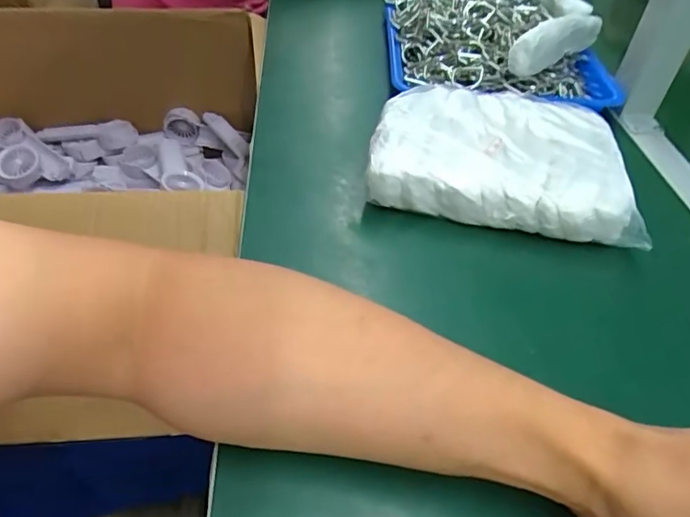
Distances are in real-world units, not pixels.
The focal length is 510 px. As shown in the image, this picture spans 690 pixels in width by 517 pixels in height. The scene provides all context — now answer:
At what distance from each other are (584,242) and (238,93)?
750 mm

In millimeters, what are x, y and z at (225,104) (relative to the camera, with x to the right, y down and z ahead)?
(-236, -303, 1009)

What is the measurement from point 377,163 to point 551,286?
0.541 ft

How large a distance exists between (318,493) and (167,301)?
12.6 centimetres

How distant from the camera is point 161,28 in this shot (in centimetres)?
81.5

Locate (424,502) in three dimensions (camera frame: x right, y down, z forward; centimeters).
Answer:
(4.1, 12.6, 26.2)

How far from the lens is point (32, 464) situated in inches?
26.86

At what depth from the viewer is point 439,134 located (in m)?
0.440

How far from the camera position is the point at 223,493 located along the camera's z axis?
265 mm

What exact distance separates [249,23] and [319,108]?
0.295 m

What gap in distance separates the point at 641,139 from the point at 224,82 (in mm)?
701

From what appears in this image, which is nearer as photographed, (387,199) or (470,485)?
(470,485)

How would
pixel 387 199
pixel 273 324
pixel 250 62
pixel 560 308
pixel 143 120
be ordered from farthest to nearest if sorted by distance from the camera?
pixel 143 120
pixel 250 62
pixel 387 199
pixel 560 308
pixel 273 324

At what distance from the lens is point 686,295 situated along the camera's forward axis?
388 mm

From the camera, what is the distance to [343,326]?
26.2 cm

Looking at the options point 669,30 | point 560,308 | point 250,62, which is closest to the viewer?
point 560,308

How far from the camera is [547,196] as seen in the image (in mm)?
393

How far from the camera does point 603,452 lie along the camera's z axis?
21.8cm

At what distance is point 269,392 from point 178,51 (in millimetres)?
797

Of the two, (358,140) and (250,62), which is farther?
(250,62)

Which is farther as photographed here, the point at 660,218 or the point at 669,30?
the point at 669,30

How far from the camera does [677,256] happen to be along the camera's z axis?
15.93 inches

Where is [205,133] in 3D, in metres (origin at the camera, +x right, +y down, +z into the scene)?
(-0.251, -0.225, 0.925)
